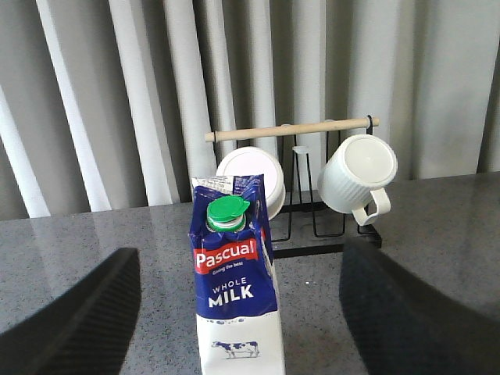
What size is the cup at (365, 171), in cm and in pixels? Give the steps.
Real size ≈ 11.3 cm
Opposite edges: (342, 213), (383, 141)
Size in pixels = sqrt((383 - 342)^2 + (213 - 141)^2) = 83 px
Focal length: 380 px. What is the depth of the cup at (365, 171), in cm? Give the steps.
Depth = focal length * real size / size in pixels = 380 * 11.3 / 83 = 51.7 cm
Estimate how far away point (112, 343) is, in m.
0.09
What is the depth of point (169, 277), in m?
0.52
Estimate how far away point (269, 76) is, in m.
0.61
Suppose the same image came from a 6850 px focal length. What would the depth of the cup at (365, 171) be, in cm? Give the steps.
Depth = focal length * real size / size in pixels = 6850 * 11.3 / 83 = 932.6 cm
